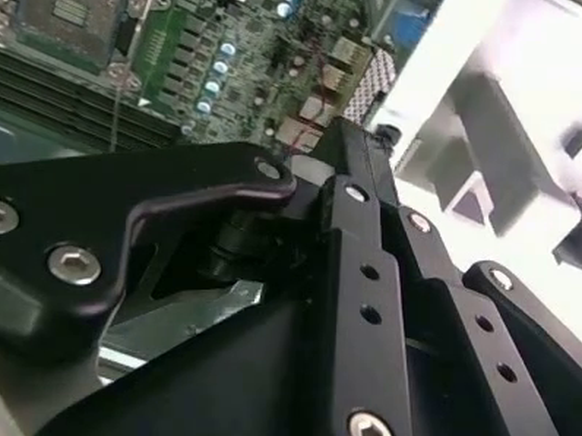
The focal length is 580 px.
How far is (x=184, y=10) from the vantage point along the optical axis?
331mm

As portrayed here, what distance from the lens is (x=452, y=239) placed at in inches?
17.04

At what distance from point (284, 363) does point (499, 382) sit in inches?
1.16

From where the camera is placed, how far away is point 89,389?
7.1 centimetres

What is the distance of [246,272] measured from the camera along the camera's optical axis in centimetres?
11.2

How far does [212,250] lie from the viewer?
107mm

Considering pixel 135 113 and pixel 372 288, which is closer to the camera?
pixel 372 288

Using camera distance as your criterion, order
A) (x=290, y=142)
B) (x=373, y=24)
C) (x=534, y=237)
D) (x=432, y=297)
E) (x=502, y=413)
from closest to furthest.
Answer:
(x=502, y=413) → (x=432, y=297) → (x=373, y=24) → (x=534, y=237) → (x=290, y=142)

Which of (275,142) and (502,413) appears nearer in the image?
(502,413)

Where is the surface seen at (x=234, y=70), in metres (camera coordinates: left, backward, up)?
(0.034, -0.350, 0.090)

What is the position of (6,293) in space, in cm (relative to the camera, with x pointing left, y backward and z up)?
(3.2, -6.6, -0.8)

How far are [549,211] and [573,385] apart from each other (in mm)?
163

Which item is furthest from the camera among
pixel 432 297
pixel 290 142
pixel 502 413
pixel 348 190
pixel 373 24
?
pixel 290 142

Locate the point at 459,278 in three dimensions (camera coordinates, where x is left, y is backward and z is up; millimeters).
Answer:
(-33, -112, -12)

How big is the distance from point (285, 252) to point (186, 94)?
0.269 m

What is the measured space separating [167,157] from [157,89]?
277 mm

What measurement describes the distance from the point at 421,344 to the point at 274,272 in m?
0.033

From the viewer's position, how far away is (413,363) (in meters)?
0.089

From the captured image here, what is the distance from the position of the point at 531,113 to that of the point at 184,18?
22.5 centimetres

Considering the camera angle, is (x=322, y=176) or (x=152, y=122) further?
(x=152, y=122)

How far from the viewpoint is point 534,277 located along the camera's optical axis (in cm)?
44.9

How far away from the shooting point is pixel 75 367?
7.2 cm

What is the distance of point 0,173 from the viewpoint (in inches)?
3.12
